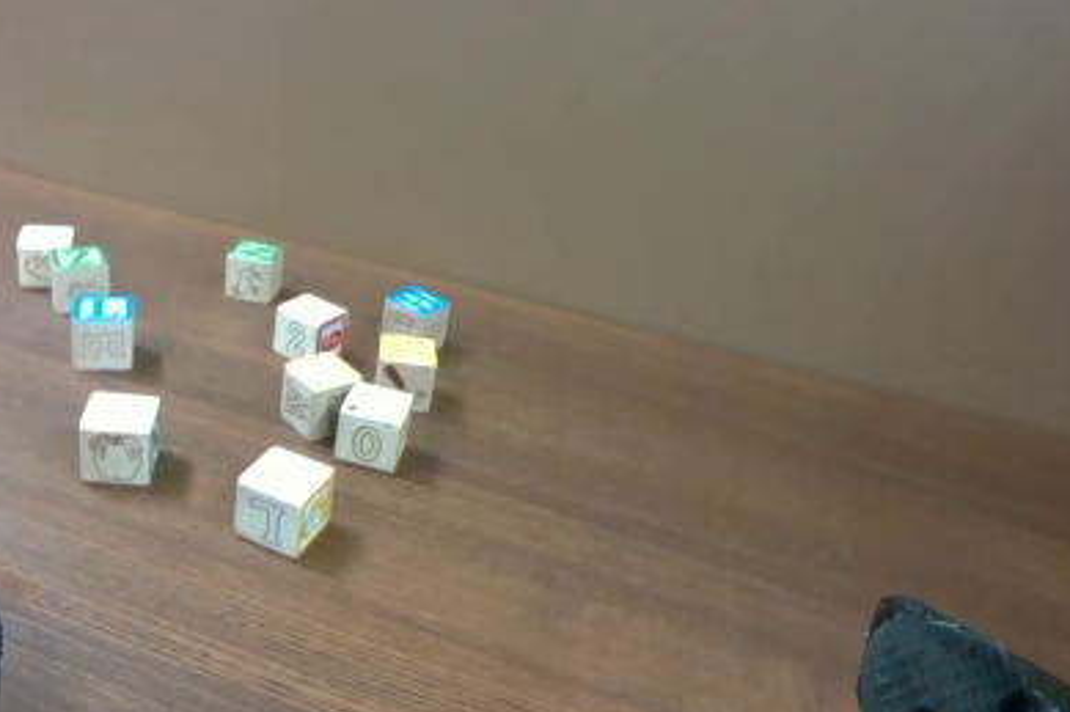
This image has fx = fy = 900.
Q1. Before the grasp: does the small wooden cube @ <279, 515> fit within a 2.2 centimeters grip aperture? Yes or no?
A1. No.

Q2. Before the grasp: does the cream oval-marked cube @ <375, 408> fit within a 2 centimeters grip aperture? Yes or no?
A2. No.

